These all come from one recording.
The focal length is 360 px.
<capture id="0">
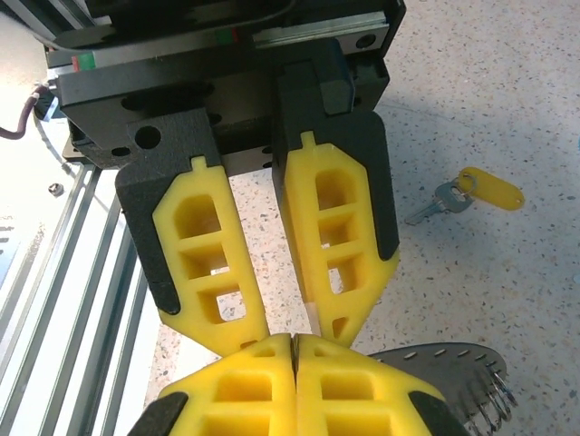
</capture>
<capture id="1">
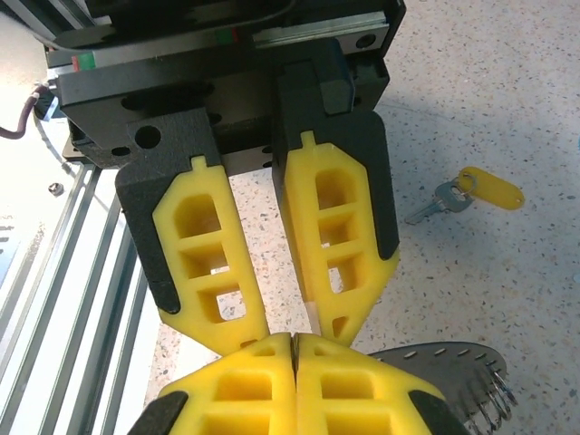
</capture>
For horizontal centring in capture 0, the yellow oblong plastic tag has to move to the left.
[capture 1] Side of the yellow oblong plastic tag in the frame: right.
